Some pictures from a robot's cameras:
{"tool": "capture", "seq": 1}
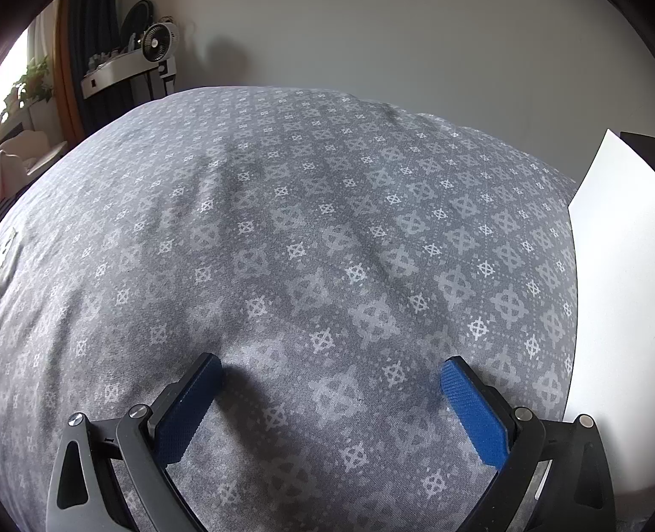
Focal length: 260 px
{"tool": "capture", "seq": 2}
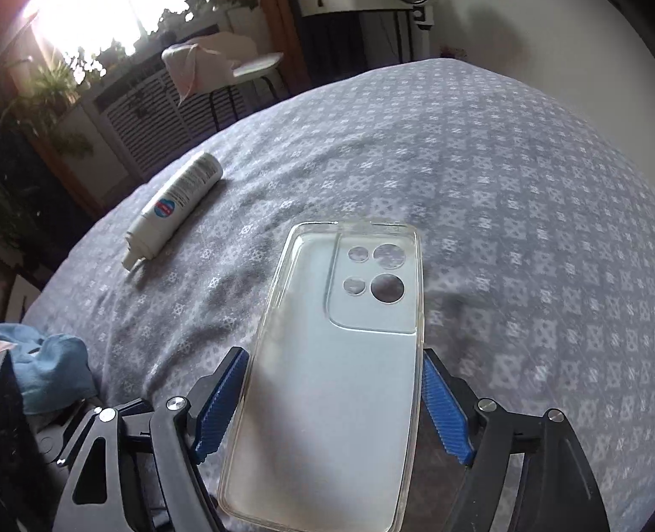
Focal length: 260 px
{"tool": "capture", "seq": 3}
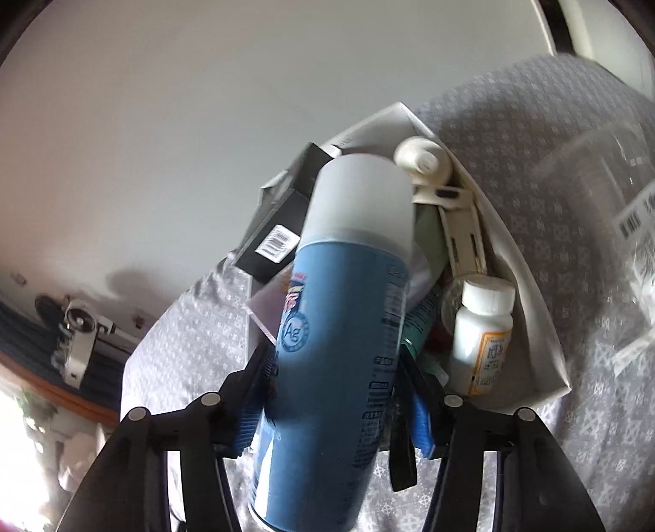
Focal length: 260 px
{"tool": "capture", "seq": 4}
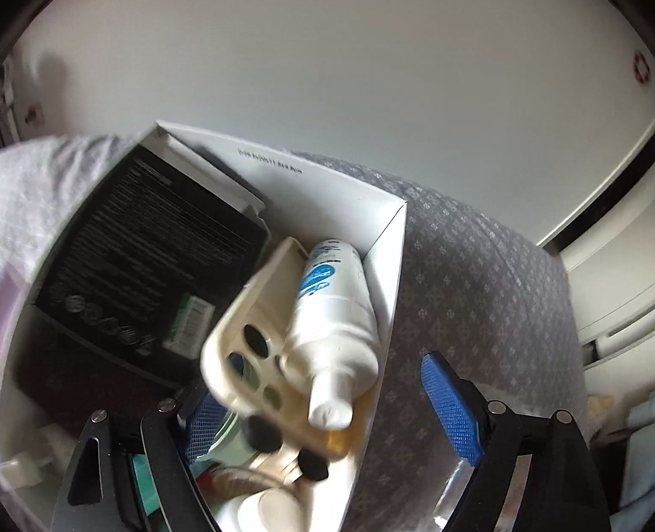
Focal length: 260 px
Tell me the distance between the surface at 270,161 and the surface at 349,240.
9.0 cm

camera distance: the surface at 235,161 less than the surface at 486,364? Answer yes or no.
Yes

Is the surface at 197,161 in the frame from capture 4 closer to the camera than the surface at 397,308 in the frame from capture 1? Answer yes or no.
No

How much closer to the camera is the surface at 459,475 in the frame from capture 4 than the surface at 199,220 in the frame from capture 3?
97.8 cm

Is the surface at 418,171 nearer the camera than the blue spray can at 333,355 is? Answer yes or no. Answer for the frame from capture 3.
No

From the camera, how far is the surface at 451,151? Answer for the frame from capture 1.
23.7 cm

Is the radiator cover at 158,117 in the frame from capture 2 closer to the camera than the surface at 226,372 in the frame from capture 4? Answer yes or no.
No

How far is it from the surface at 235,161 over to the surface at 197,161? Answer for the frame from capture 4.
3.0 cm

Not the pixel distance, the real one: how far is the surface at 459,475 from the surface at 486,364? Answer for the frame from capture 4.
13.2 cm

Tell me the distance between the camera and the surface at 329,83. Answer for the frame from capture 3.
84.9 cm

